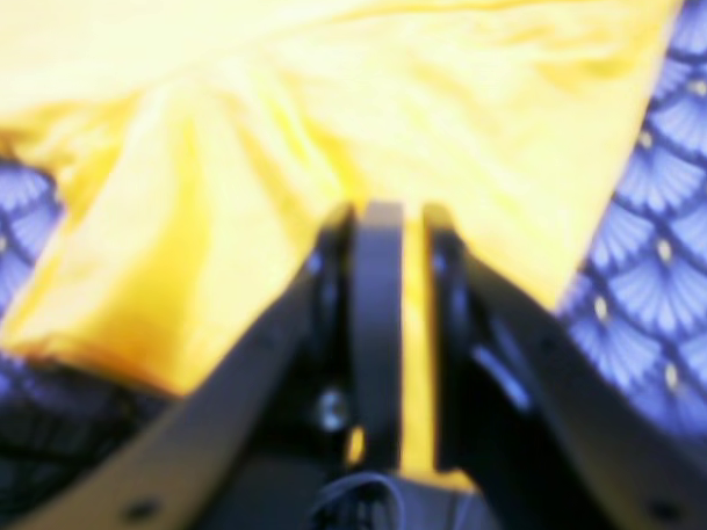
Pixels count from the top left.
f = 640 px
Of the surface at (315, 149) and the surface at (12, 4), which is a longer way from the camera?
the surface at (12, 4)
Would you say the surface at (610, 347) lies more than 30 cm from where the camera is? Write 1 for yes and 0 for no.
0
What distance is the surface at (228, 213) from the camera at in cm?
23.1 cm
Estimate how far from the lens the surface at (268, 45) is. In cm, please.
25.1 cm
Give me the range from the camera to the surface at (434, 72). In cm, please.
23.2 cm
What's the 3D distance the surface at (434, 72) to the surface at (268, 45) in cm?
6.6 cm
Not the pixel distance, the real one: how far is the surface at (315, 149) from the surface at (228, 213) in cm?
3.9 cm
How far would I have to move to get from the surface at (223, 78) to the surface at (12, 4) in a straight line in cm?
10.9 cm
